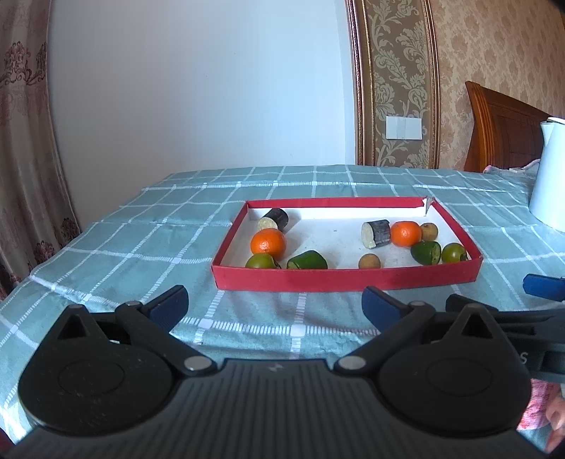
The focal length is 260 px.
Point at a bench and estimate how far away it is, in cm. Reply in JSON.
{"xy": [141, 240], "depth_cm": 40.6}
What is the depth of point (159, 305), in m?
0.10
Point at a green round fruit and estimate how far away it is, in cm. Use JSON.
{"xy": [262, 261], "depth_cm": 27.7}
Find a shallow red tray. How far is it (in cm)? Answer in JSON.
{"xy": [346, 279], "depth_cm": 25.4}
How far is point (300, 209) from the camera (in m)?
0.43
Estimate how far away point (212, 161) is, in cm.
96.5
